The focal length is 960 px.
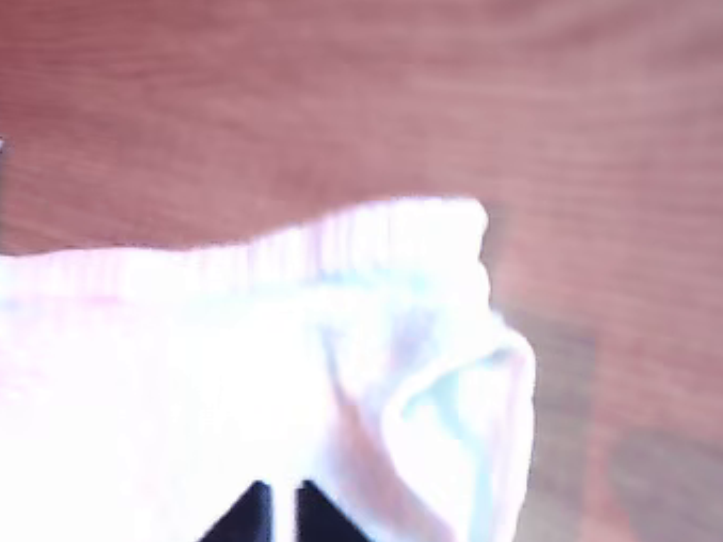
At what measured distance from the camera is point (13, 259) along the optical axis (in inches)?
11.01

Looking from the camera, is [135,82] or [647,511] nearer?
[647,511]

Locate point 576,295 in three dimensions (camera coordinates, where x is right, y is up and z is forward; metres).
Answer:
(0.042, -0.005, 0.194)

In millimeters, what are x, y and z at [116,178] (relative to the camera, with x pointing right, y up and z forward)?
(-69, 26, 267)

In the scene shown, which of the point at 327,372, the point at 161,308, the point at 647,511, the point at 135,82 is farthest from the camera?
the point at 135,82

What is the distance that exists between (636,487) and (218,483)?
88 mm

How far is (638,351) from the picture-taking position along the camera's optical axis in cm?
18.6

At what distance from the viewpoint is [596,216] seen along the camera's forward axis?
19.6cm

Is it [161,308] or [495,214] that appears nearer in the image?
[495,214]

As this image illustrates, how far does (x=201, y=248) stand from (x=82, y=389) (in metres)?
0.047

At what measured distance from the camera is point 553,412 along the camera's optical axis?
191 millimetres

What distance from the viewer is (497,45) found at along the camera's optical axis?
0.215 metres

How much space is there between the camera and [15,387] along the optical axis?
0.250 meters

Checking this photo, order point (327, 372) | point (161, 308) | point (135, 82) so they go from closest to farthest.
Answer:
point (327, 372), point (161, 308), point (135, 82)

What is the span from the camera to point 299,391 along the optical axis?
206 millimetres

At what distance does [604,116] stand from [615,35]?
1.7 centimetres

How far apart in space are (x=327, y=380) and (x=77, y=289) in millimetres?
93

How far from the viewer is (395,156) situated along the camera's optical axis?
0.222 metres

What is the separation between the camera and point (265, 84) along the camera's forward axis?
0.247 m

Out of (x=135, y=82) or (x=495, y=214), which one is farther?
(x=135, y=82)

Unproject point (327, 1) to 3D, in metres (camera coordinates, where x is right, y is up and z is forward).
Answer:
(-0.009, 0.067, 0.242)

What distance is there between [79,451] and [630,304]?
0.444 ft

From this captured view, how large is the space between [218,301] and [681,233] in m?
0.104
